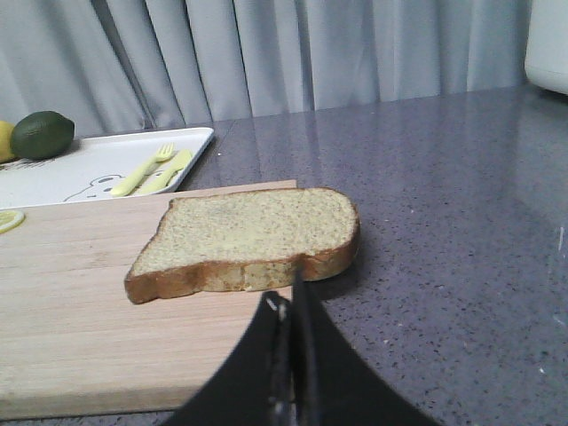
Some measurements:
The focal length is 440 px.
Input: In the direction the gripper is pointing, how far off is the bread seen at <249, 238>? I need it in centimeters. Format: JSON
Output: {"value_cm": 15.3}
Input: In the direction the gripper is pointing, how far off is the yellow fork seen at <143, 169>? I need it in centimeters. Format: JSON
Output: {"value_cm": 39.7}
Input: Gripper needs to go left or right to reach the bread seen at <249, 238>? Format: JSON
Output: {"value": "left"}
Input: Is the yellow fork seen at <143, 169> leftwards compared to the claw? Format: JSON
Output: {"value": true}
